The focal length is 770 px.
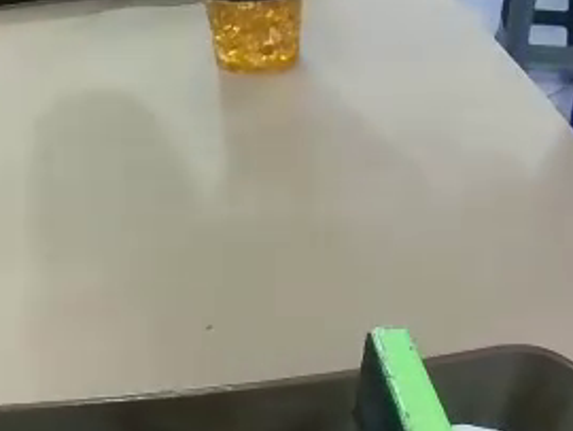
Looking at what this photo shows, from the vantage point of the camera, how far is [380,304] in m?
0.31

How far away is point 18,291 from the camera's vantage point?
0.31 m

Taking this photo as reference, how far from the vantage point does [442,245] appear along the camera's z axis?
33.6cm

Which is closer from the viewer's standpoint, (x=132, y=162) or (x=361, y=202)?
(x=361, y=202)

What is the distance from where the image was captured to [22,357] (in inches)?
11.14

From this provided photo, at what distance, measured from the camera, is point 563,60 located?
2.30 metres

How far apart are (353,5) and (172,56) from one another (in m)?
0.15

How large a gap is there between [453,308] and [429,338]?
1.9 cm

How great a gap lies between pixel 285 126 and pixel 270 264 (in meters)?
0.12

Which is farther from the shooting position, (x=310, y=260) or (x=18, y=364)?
(x=310, y=260)

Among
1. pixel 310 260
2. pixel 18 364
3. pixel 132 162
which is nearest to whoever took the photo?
pixel 18 364

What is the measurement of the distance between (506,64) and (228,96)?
18.1cm

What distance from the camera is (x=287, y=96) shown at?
0.45m

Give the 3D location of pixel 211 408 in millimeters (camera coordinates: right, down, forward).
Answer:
(-22, 60, 232)

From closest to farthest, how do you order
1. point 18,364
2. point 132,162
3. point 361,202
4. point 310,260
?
1. point 18,364
2. point 310,260
3. point 361,202
4. point 132,162

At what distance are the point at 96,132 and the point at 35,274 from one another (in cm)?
12.5

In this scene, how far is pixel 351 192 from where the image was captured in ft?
1.21

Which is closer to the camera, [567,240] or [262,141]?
[567,240]

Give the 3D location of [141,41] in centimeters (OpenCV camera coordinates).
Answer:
(-10.2, -12.4, 53.1)

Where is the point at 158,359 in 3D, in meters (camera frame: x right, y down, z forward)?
(-0.047, 0.055, 0.283)

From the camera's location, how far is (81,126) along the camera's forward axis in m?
0.43

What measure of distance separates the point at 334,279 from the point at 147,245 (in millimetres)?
85

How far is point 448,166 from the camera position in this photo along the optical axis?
15.20 inches
